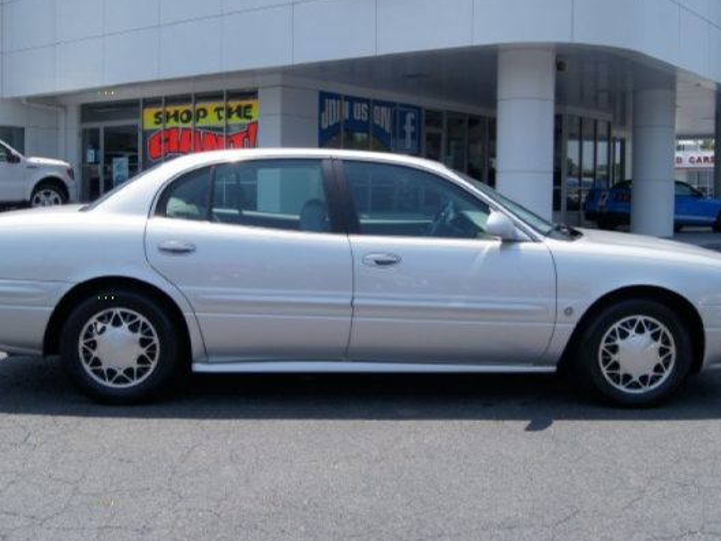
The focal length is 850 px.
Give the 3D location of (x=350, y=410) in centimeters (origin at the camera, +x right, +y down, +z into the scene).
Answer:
(-6, 84, 516)

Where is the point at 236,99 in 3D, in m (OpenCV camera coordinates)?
(-2.82, -3.91, 19.18)

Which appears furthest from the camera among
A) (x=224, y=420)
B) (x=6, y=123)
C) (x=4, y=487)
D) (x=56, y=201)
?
(x=6, y=123)

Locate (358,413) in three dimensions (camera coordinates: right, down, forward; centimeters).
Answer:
(-1, 85, 510)

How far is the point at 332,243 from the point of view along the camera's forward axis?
16.7ft

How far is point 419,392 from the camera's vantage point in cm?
557

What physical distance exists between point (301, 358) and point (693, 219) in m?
19.7

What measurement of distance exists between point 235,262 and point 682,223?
793 inches

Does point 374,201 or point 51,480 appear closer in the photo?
point 51,480

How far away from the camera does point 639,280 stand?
5101mm

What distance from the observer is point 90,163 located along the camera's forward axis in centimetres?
2303

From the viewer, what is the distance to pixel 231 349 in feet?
16.9

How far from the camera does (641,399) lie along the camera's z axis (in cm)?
518

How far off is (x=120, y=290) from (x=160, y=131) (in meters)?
16.7

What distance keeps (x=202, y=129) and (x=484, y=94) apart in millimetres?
7087

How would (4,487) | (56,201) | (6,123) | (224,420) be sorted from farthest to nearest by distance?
(6,123)
(56,201)
(224,420)
(4,487)

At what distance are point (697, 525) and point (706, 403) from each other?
1.99m

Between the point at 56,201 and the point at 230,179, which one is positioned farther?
the point at 56,201

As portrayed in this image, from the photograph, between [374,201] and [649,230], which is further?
[649,230]

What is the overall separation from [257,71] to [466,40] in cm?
551

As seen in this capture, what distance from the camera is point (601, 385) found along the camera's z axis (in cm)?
516

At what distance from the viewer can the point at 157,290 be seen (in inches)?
202

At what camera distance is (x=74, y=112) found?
23072mm
